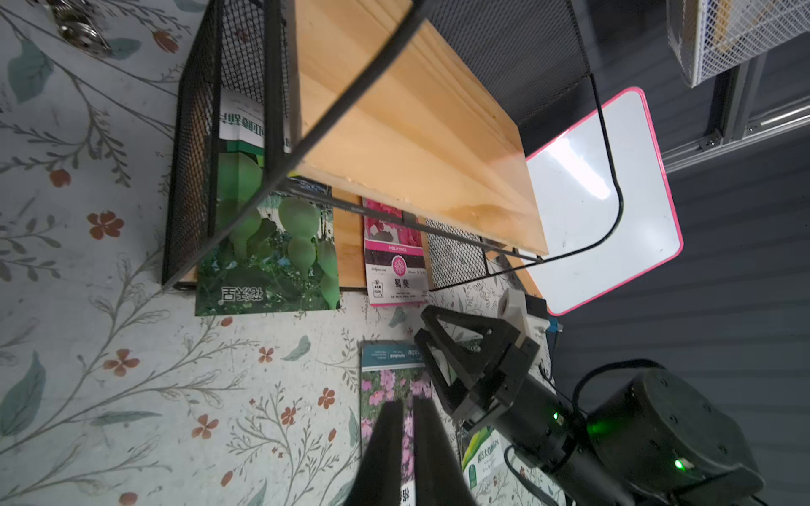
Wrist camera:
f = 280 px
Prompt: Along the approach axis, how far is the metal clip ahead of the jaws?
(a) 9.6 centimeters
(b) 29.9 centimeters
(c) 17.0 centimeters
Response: (c) 17.0 centimeters

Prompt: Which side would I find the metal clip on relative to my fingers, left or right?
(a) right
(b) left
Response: (b) left

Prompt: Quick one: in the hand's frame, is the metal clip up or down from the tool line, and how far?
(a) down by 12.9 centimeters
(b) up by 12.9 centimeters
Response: (b) up by 12.9 centimeters

